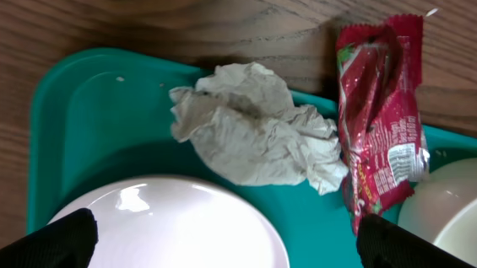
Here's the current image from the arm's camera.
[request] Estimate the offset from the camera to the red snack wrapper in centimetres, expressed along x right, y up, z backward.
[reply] [7.8, 4.0, -14.2]
